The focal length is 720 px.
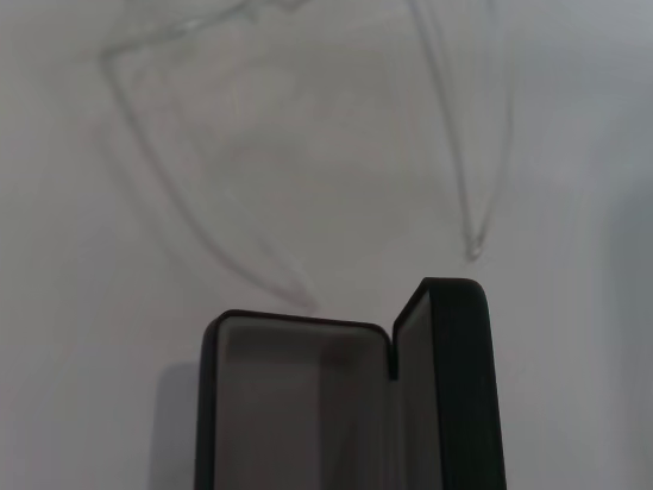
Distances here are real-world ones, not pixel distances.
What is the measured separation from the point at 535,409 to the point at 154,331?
0.162 meters

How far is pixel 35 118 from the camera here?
31.4 cm

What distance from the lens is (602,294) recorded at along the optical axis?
321 mm

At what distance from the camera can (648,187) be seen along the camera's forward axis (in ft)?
1.099

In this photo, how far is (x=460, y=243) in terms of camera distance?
1.050 ft

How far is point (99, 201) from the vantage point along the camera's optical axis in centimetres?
30.8

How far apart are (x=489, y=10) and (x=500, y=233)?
10.9 cm

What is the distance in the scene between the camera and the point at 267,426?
11.26 inches

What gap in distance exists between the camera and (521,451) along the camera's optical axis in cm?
30.2

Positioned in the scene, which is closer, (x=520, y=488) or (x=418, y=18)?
(x=520, y=488)

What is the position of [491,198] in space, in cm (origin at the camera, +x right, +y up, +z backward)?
(7.3, 2.1, -32.6)

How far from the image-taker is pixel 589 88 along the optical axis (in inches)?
13.52

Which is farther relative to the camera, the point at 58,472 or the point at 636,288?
the point at 636,288

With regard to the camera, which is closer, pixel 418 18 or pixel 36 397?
pixel 36 397

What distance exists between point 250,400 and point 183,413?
0.094 feet

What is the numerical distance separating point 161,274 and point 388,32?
0.153 m

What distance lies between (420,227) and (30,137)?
6.85 inches

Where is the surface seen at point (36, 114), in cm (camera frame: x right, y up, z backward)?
(-12.7, 5.7, -31.5)

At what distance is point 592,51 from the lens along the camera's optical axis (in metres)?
0.348

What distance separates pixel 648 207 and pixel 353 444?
170 millimetres

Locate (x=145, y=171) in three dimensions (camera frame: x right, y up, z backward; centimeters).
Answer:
(-7.9, 3.2, -31.3)
